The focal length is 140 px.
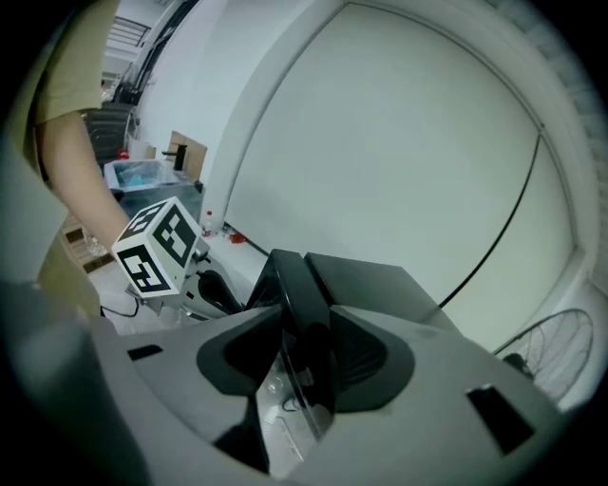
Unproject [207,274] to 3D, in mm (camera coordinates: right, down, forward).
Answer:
(-151, 57, 191)

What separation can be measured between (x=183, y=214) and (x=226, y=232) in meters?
1.117

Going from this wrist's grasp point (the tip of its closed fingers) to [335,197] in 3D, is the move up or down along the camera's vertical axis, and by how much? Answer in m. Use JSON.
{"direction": "up", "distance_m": 0.276}

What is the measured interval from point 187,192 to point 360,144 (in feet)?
3.243

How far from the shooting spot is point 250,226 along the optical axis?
39.60 inches

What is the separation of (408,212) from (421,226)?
112mm

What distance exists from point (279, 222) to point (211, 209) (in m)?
0.506

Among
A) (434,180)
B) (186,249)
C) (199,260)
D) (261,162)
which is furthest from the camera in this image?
(261,162)

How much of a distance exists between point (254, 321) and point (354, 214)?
30.49 inches

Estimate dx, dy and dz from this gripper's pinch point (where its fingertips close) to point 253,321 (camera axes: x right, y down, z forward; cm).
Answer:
(-2.7, 0.1, -2.5)

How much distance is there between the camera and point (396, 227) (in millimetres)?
719

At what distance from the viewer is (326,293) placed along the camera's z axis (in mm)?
134

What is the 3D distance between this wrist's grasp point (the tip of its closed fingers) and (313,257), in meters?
0.074

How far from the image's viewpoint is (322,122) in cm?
67.0

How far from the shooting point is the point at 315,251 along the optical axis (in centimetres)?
90.7

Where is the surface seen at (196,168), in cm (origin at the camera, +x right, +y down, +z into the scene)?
(-71.4, -44.9, 74.1)

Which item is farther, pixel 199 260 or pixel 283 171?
pixel 283 171

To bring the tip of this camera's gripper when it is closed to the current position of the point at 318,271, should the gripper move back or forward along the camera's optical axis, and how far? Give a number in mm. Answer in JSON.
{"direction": "forward", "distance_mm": 48}

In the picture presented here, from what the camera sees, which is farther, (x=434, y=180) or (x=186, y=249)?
(x=434, y=180)

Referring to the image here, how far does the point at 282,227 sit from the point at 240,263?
422mm

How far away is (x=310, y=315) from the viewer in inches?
4.25

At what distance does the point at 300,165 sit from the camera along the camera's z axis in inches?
30.68

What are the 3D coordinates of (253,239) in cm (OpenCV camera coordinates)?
(-39.8, 1.4, 102.9)

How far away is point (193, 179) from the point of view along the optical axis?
2.359ft

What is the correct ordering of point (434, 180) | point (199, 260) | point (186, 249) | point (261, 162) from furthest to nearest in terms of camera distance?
point (261, 162), point (434, 180), point (199, 260), point (186, 249)

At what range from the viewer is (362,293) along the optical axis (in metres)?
0.157

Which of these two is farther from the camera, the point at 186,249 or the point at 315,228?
the point at 315,228
